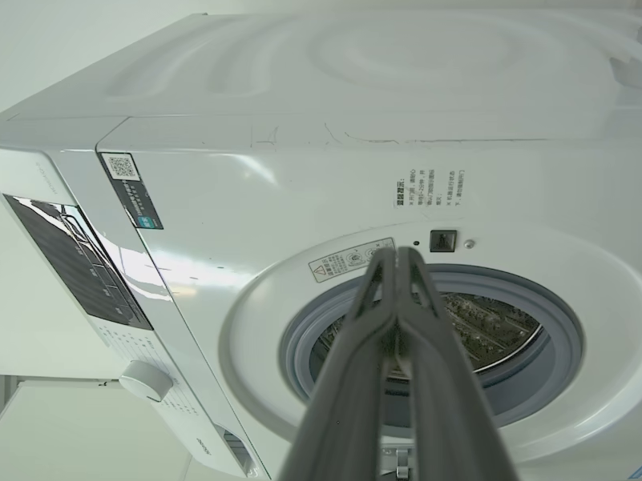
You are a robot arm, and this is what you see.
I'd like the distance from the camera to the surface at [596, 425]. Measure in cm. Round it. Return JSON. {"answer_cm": 47}
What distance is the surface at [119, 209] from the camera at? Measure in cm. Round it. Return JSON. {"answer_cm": 33}
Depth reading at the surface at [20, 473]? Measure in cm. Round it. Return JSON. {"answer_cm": 136}
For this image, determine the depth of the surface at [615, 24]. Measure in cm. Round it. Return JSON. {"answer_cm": 51}
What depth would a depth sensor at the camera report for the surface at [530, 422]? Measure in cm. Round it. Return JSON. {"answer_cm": 51}
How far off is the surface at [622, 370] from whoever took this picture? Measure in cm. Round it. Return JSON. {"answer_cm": 41}
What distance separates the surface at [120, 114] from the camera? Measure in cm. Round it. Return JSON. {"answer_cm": 33}
